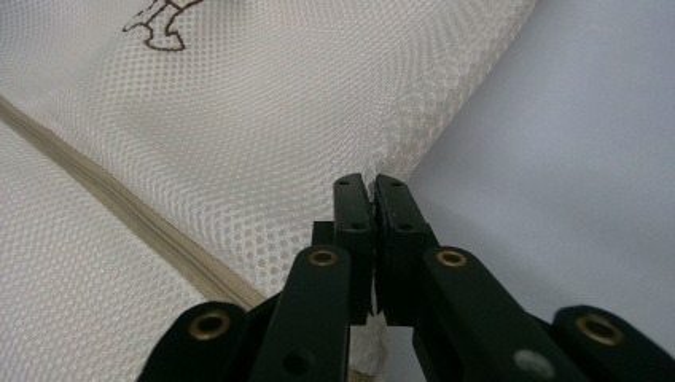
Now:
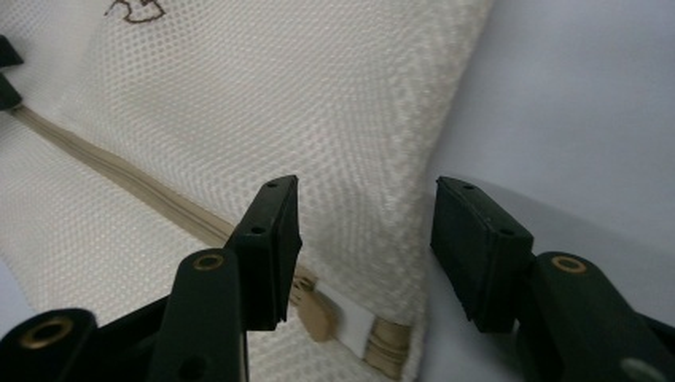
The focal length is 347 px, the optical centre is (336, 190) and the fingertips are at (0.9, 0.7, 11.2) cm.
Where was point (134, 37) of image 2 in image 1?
[150, 61]
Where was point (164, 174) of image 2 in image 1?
[146, 191]
